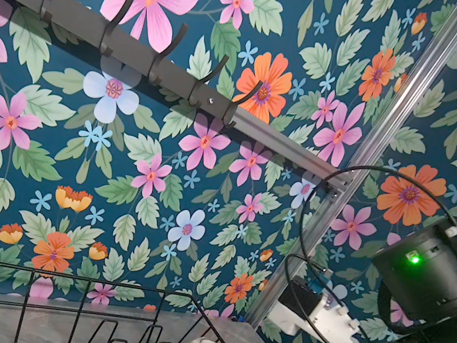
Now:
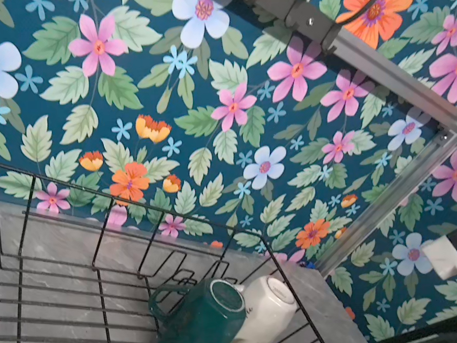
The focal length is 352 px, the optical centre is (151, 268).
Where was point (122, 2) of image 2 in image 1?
[33, 81]
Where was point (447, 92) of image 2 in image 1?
[330, 158]
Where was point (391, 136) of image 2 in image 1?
[292, 196]
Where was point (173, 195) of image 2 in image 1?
[100, 263]
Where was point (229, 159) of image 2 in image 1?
[153, 224]
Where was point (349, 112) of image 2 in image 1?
[254, 177]
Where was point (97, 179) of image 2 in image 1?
[17, 252]
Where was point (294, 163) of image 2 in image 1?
[214, 224]
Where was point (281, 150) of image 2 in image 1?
[200, 213]
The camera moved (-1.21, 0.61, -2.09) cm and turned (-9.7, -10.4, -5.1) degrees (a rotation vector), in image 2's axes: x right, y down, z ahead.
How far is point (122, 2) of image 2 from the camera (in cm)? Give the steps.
In image 1: (33, 81)
Lens distortion: small, but non-square pixels can throw off triangulation
Depth ≈ 45.2 cm
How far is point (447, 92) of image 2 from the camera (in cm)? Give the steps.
In image 1: (330, 158)
Lens distortion: small, but non-square pixels can throw off triangulation
Depth ≈ 66.0 cm
